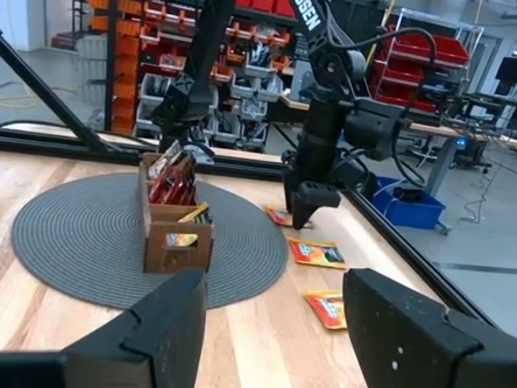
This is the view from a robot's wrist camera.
Operator: Is the gripper more to the left than the red packet located at (325, 301) is?
Robot: Yep
Operator: Forward distance along the gripper's axis, fingertips to the red packet located at (325, 301)? Reply in plain English.
Robot: Projected onto the approach axis, the distance from the fingertips to the red packet located at (325, 301) comes to 11.2 inches.
Operator: Do the fingers need to come up or go down in the wrist cam's view to aim at the red packet located at (325, 301)? Reply in plain English.
Robot: To be aimed dead at the red packet located at (325, 301), I should move in my camera view down.
